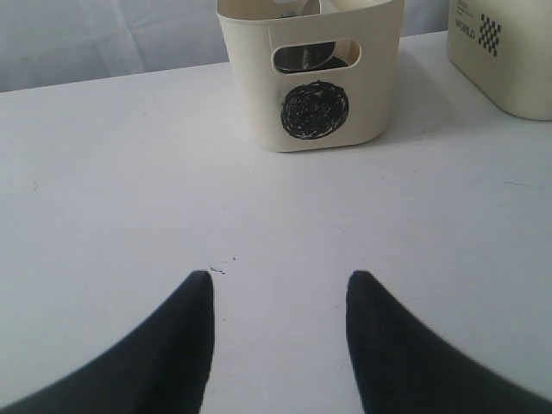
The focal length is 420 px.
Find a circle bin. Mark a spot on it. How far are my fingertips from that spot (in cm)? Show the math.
Where the fingertips would meet: pixel (280, 301), depth ≈ 12.0 cm
Circle bin: pixel (323, 107), depth ≈ 38.6 cm
Ahead = object depth − fingertip depth = 38.6 − 12.0 = 26.6 cm
Right of the fingertips ≈ 4.3 cm
Down from the fingertips ≈ -10.5 cm
Total distance = √(ahead² + right² + down²) = √(26.6² + 4.3² + (-10.5)²) = 28.9 cm
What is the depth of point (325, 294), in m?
0.290
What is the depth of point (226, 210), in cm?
37.8
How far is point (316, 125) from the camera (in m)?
0.402
